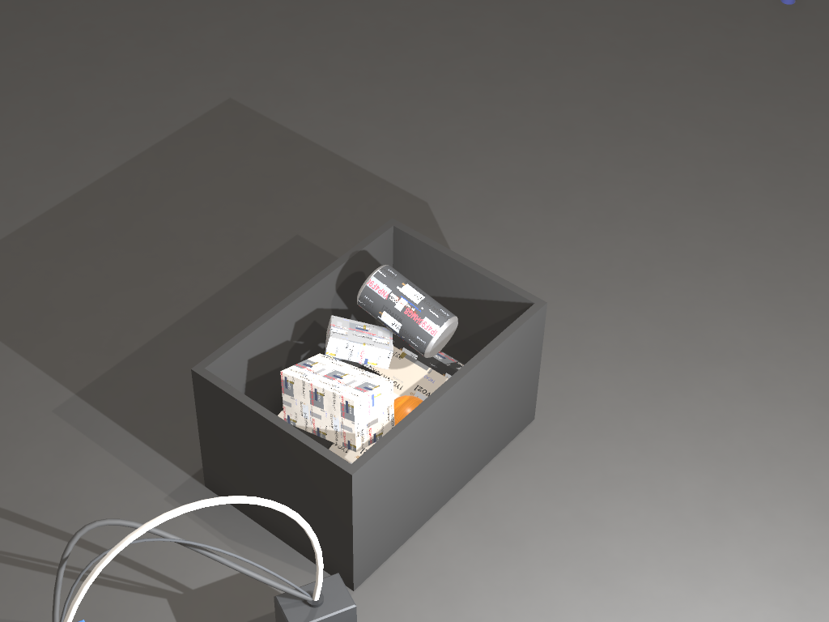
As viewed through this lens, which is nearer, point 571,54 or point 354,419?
point 354,419

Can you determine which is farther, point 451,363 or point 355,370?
point 451,363

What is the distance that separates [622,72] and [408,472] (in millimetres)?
1143

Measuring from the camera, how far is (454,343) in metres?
2.06

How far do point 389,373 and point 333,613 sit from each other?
15.73 inches

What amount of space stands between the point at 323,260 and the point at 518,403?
461mm

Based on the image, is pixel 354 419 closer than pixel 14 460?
Yes

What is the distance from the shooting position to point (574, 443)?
2.02 meters

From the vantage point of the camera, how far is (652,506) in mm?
1938

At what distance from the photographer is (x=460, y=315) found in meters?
2.01

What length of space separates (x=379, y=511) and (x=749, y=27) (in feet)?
4.72

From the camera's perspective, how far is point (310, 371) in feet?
5.95

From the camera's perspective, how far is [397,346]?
202.0 centimetres

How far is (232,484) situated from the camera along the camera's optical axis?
1.89m

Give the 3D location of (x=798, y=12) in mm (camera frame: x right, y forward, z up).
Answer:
(736, 2833, 572)

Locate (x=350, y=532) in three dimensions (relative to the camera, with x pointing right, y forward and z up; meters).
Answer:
(-0.075, 1.753, -0.263)

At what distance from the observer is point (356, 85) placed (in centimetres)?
262.6
